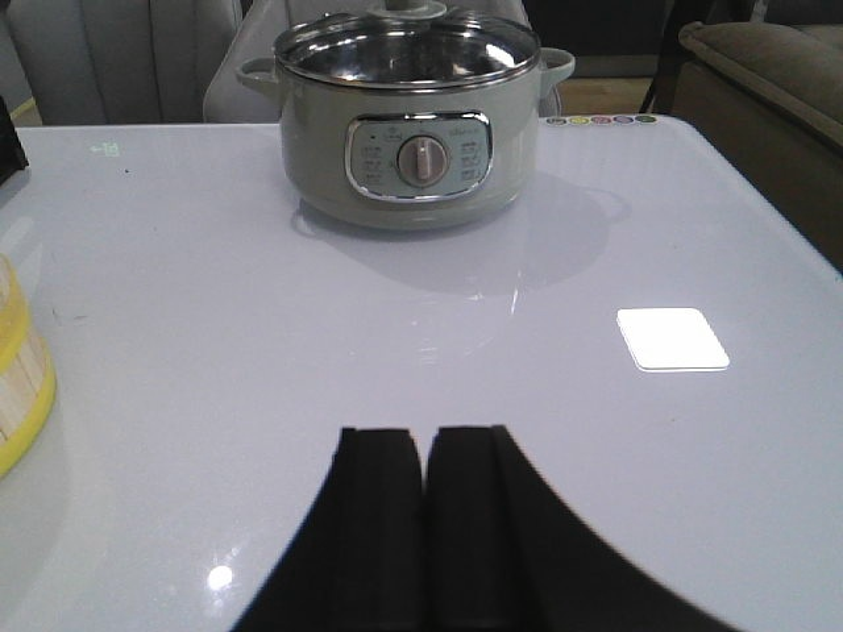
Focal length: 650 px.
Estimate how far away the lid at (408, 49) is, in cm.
57.3
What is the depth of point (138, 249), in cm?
58.0
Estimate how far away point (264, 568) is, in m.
0.33
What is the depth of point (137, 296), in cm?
52.3
